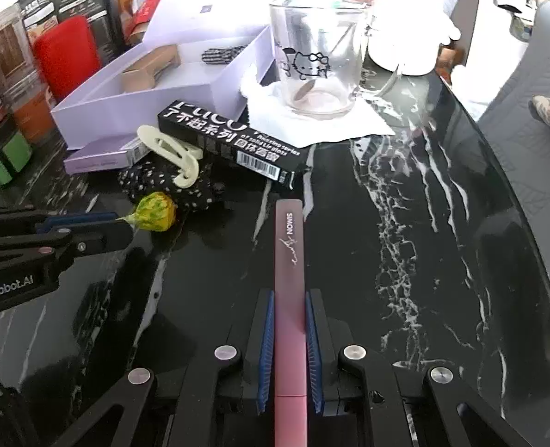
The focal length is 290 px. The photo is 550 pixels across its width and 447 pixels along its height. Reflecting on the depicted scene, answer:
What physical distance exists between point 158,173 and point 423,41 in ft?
1.083

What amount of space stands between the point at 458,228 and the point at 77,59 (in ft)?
1.689

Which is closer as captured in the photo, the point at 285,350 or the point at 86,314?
the point at 285,350

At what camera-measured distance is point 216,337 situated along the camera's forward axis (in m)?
0.138

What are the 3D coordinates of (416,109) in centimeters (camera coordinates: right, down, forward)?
(14.7, -12.0, 25.7)

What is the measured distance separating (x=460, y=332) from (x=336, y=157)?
0.154 m

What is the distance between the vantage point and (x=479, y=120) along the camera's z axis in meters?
0.408

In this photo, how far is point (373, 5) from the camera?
0.269 meters

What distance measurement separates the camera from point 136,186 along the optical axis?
18.9cm

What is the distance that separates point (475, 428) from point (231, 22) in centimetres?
45.8

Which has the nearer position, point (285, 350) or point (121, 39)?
point (285, 350)

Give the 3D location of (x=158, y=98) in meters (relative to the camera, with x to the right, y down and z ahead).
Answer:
(-0.100, -0.105, 0.211)

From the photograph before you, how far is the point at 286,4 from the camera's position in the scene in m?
0.197

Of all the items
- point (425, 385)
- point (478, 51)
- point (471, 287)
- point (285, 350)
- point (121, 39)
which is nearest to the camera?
point (425, 385)

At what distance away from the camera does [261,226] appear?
180mm

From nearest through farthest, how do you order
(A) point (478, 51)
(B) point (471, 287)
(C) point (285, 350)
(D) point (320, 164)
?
(C) point (285, 350) → (B) point (471, 287) → (D) point (320, 164) → (A) point (478, 51)

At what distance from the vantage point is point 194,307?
0.150 meters

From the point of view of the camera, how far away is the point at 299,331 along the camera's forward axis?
103 mm

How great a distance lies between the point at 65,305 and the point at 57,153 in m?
0.237

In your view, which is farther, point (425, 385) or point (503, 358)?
point (503, 358)

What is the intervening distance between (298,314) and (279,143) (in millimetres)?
129

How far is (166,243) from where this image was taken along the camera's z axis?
0.179m

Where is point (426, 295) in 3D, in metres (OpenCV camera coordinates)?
(0.084, 0.041, 0.140)
